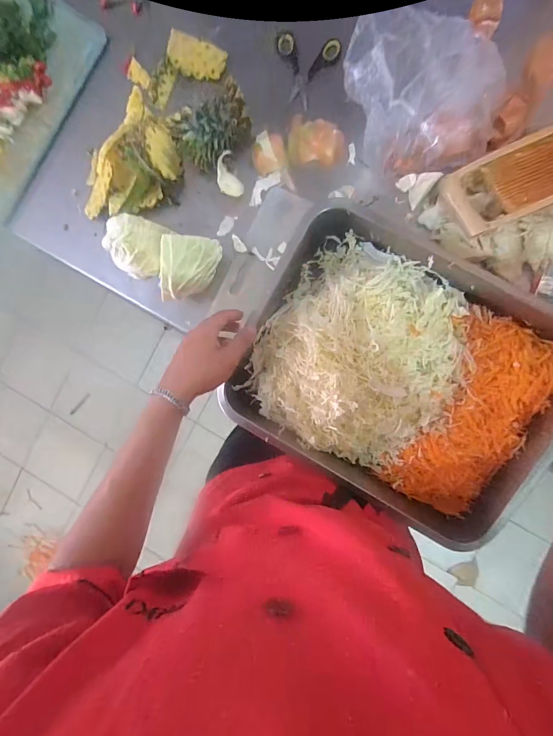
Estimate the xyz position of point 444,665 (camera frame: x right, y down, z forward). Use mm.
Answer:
(92, 163, 196)

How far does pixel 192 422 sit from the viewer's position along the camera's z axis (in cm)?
144.0

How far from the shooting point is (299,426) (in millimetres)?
524

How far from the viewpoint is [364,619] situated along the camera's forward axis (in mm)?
230

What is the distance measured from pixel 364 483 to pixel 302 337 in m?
0.24

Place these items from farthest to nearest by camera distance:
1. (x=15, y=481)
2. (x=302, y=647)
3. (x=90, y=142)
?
(x=15, y=481), (x=90, y=142), (x=302, y=647)

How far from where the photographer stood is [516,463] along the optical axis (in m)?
0.50

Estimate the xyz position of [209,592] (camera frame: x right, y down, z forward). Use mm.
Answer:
(-50, 168, 267)

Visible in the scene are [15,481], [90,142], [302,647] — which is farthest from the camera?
[15,481]

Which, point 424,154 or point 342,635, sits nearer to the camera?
point 342,635

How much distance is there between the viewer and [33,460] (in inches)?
82.93

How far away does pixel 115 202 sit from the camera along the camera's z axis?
22.53 inches

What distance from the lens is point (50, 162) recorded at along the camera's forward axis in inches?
24.78

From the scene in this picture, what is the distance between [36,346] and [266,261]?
64.50 inches

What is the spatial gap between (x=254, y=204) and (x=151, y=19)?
329 millimetres

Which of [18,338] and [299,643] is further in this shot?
[18,338]

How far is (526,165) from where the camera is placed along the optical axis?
47.8 centimetres

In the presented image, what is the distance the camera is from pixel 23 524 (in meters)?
2.02

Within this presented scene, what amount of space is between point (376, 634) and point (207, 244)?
480 millimetres

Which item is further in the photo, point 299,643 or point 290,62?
point 290,62

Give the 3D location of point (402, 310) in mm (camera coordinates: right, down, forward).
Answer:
(177, -81, 502)

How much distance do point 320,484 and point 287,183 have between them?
0.45 m

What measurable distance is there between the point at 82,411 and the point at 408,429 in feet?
6.15
